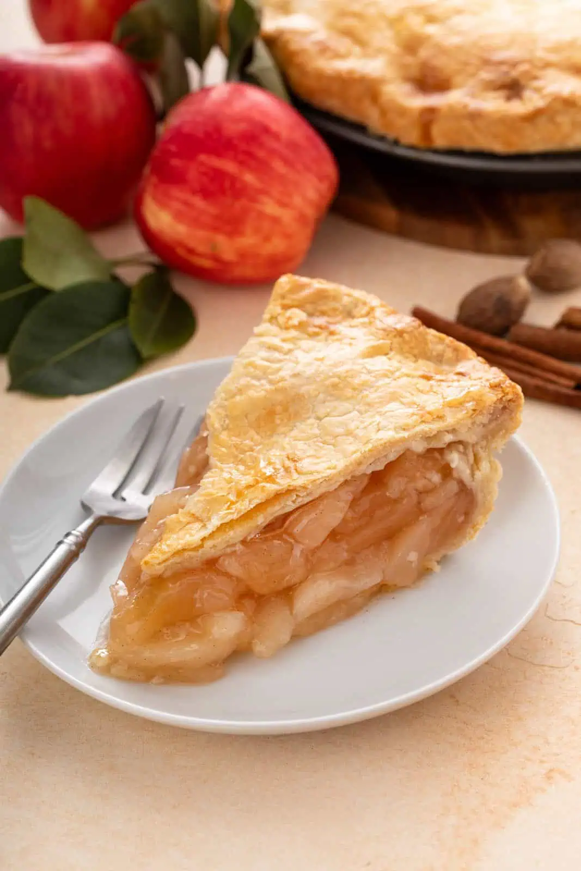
Q: Depth reading at the apple pie filling at column 286, row 564? (Unit: inches)
A: Approximately 15.7 inches.
Q: Depth reading at the red apple at column 234, row 185? (Unit: inches)
A: Approximately 20.7 inches.
Q: Depth reading at the surface at column 117, row 674? (Unit: inches)
A: Approximately 14.8 inches.
Q: Depth reading at the fork tine at column 127, row 451? (Unit: inches)
A: Approximately 17.5 inches.
Q: Depth reading at the top crust of pie slice at column 328, row 411? (Unit: inches)
A: Approximately 16.0 inches.
